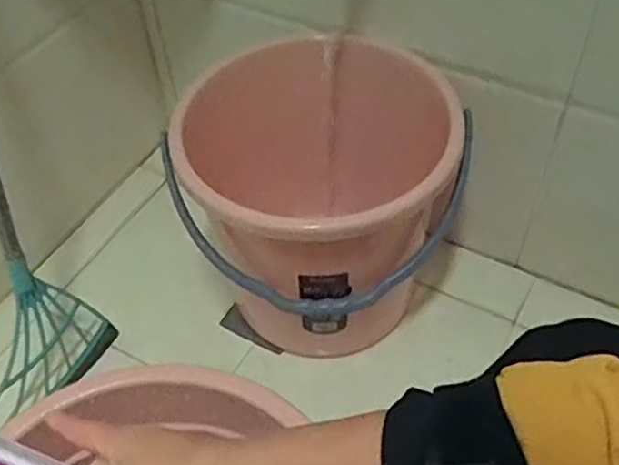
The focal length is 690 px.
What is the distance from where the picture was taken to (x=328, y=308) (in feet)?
2.472

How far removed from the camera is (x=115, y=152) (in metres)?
1.053

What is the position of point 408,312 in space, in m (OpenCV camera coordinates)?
(0.126, 0.102, 0.879)

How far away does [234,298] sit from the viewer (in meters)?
0.909

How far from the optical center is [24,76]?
906 mm

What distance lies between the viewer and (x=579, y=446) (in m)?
0.293

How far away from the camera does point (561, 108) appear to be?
731 millimetres

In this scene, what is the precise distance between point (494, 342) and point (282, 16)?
0.483 m

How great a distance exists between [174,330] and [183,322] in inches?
0.64

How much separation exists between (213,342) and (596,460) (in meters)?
0.671

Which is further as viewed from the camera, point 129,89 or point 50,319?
point 129,89

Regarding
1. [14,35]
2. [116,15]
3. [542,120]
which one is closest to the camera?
[542,120]

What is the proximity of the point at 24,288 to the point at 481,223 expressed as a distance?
0.574 meters

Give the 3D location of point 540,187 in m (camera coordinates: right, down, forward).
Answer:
(0.274, -0.052, 0.831)

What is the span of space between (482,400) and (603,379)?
0.055 m

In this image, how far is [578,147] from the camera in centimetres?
75.4

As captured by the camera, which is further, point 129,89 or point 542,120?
point 129,89

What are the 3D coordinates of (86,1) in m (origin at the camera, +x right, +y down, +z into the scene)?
(-0.291, -0.301, 0.915)

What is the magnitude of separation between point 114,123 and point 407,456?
2.728ft

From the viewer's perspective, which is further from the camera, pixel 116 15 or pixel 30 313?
pixel 116 15

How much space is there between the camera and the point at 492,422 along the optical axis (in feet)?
1.034

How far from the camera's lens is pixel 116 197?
100.5 cm

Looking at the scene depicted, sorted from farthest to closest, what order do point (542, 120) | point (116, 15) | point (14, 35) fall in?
point (116, 15), point (14, 35), point (542, 120)
